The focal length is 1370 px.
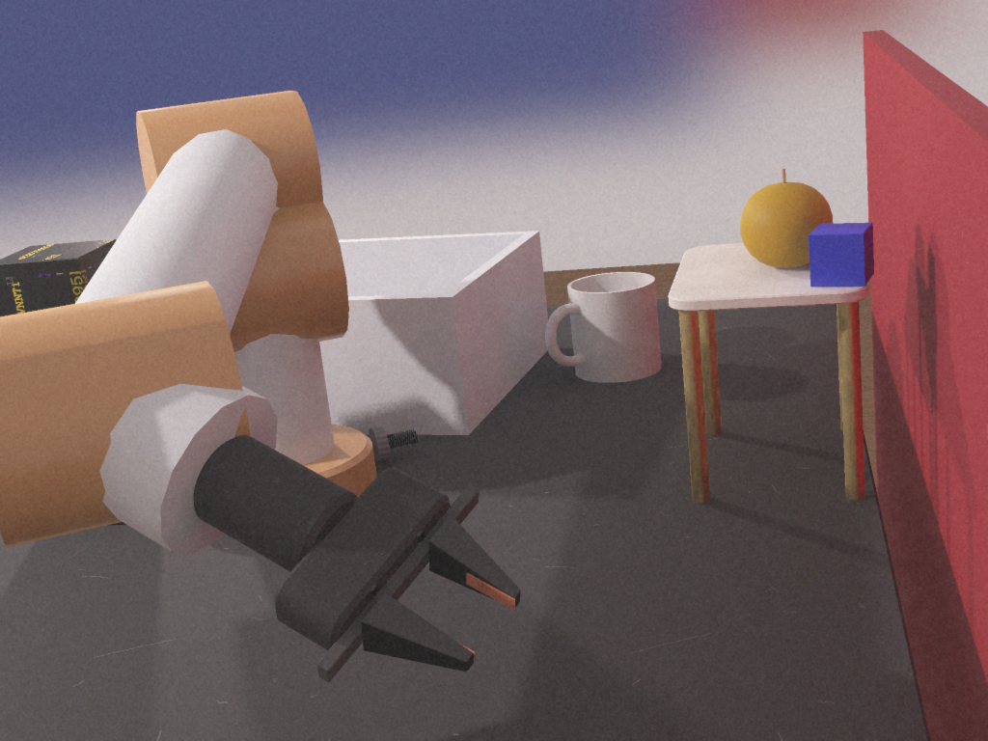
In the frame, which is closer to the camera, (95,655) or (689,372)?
(95,655)

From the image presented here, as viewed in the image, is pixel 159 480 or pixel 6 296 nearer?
pixel 159 480

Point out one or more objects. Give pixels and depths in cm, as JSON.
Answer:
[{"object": "mug", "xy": [610, 327], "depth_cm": 123.5}, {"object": "block", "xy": [841, 255], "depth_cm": 89.0}]

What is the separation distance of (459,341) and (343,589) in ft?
1.871

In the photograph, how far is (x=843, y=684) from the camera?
70.8cm

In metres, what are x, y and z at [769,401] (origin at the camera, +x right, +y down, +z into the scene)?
(0.232, 0.026, 1.151)

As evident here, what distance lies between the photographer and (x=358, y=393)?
1.173m

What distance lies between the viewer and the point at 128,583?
932 millimetres

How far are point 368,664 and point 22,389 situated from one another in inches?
10.98

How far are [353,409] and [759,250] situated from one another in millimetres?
401

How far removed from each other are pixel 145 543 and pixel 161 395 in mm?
415

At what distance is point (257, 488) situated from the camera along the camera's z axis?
604 millimetres

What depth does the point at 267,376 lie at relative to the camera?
99.5 cm

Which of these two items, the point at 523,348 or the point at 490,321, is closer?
the point at 490,321

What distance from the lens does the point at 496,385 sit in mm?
1223

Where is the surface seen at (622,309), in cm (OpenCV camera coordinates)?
(11.6, -5.5, 123.0)

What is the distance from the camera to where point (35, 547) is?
1.013 m

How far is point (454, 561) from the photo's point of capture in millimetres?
597
